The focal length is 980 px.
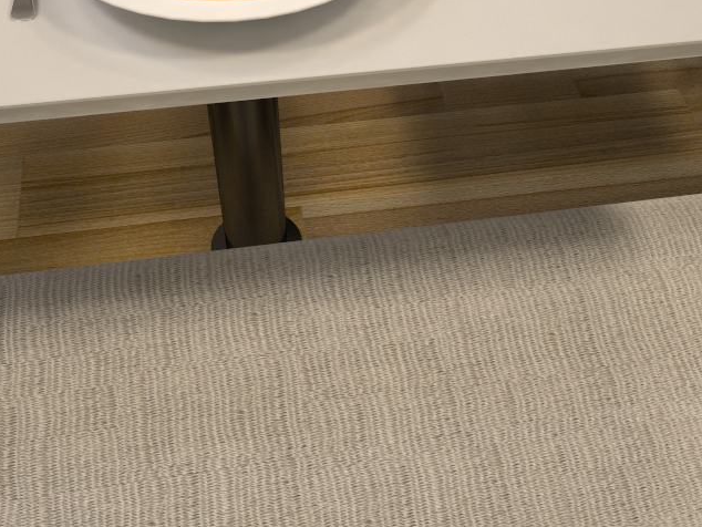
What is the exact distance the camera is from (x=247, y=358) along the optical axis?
90 cm

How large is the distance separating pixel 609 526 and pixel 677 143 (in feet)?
3.64

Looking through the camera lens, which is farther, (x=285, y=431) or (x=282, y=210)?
(x=282, y=210)

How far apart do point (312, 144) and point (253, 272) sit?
874mm

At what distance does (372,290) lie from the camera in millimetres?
936

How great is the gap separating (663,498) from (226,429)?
0.39m

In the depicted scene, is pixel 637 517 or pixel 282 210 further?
pixel 282 210

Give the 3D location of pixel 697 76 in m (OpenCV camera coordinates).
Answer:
(0.69, -0.37, 1.91)

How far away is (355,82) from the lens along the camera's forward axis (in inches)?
30.7

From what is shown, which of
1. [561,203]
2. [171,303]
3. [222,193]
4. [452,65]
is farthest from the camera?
[561,203]

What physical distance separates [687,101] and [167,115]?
0.99m

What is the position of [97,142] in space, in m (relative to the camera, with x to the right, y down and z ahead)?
(-0.46, -0.22, 1.78)

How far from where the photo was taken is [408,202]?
5.57 ft

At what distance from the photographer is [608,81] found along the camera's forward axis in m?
1.90

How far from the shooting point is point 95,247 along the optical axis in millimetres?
1630

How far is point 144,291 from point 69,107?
0.75 ft

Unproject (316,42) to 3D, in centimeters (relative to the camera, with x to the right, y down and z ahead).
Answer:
(-3, -18, 78)

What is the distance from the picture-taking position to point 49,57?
76 centimetres

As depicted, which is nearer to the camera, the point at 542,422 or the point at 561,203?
the point at 542,422

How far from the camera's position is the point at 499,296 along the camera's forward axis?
940 mm

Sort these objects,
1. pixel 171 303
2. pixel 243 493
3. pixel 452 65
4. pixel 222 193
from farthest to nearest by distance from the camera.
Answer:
1. pixel 222 193
2. pixel 171 303
3. pixel 243 493
4. pixel 452 65

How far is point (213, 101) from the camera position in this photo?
2.57 feet

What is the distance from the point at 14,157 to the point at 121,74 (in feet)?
3.58
